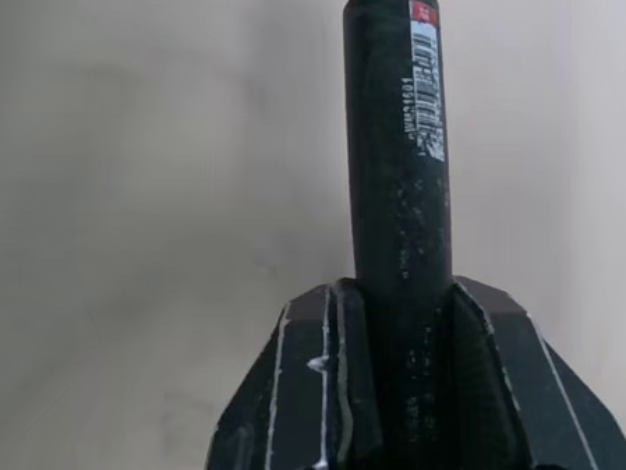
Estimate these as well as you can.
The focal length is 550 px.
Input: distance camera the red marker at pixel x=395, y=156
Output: Around 8.4 centimeters.
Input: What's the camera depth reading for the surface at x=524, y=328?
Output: 7.0 centimeters or so.
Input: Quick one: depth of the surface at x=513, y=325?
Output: That's 7.1 centimeters.
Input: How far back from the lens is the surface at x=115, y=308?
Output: 10.0 centimeters.
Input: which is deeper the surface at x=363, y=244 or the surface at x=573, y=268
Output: The surface at x=573, y=268 is further away.
